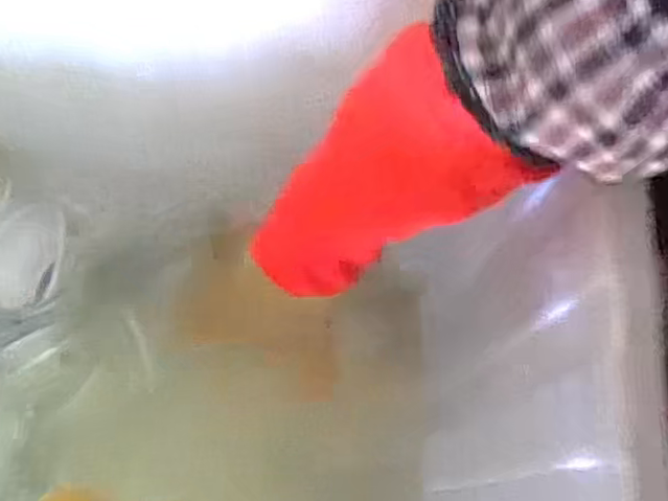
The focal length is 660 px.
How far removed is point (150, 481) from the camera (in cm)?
56.5

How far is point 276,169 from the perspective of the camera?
63.7cm

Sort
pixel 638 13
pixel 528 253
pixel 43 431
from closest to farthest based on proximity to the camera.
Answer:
pixel 638 13 → pixel 528 253 → pixel 43 431

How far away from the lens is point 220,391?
60.9cm

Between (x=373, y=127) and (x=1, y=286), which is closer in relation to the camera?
(x=373, y=127)

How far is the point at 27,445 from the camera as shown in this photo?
55.6cm

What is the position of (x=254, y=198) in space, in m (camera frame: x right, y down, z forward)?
(-0.079, -0.051, 0.644)

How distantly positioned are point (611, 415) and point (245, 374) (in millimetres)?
386

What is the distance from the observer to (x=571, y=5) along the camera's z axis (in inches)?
9.06

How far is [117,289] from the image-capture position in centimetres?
62.0

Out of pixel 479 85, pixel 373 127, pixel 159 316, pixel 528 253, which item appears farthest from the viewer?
pixel 159 316

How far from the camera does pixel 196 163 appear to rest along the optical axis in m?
0.640

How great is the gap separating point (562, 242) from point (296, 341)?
327 millimetres

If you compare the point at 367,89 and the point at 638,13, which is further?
the point at 367,89

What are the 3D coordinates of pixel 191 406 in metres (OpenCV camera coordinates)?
(-0.132, 0.144, 0.601)

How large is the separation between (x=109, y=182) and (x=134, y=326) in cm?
14.0

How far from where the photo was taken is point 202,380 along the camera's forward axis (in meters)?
0.611

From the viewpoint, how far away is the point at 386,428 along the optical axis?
23.52 inches

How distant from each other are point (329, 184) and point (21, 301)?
0.370 m

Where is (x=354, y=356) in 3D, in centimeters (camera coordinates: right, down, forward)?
(1.9, 10.0, 62.4)

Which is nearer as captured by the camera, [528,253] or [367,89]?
[367,89]

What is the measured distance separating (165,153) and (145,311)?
15.4cm

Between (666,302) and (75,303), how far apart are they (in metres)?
0.502
